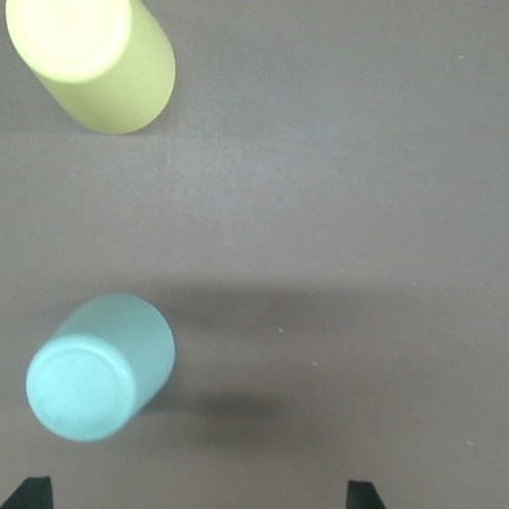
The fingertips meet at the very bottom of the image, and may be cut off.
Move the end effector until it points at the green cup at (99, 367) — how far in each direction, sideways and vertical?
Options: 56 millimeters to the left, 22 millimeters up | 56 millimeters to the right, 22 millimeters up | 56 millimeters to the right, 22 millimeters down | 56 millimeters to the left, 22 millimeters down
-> 56 millimeters to the left, 22 millimeters up
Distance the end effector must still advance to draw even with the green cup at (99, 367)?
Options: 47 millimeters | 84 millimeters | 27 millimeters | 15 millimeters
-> 84 millimeters
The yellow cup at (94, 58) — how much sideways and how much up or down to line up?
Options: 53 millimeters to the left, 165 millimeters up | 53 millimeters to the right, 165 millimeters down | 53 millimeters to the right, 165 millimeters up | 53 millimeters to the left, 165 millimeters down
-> 53 millimeters to the left, 165 millimeters up
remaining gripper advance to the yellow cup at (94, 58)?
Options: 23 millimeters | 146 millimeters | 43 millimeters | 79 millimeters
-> 79 millimeters
